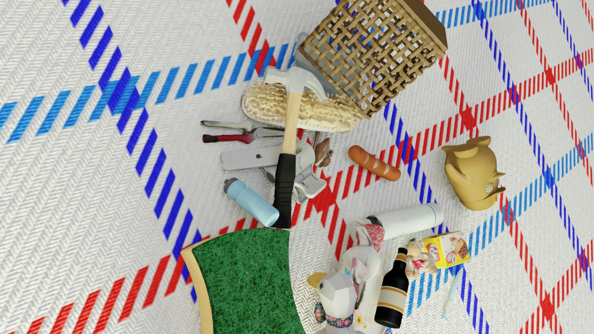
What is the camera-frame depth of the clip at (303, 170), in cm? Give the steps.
Opposite edges: (269, 181), (313, 149)
Physical span across the line of sight ≈ 11.9 cm
Span in the image = √((313 - 269)² + (181 - 149)²) = 54 px
Focal length ≈ 430 px
Depth = focal length · physical span / span in the image = 430 · 11.9 / 54 = 94.8 cm
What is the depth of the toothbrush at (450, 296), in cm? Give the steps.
Opposite edges: (461, 267), (442, 319)
Physical span across the line of sight ≈ 14.7 cm
Span in the image = √((461 - 442)² + (319 - 267)²) = 55 px
Depth = focal length · physical span / span in the image = 430 · 14.7 / 55 = 114.9 cm
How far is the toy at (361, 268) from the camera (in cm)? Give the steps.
Opposite edges: (382, 226), (354, 308)
Physical span across the line of sight ≈ 18.8 cm
Span in the image = √((382 - 354)² + (308 - 226)²) = 87 px
Depth = focal length · physical span / span in the image = 430 · 18.8 / 87 = 92.9 cm
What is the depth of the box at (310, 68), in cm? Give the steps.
Opposite edges: (299, 34), (333, 96)
Physical span across the line of sight ≈ 17.6 cm
Span in the image = √((333 - 299)² + (96 - 34)²) = 71 px
Depth = focal length · physical span / span in the image = 430 · 17.6 / 71 = 106.6 cm
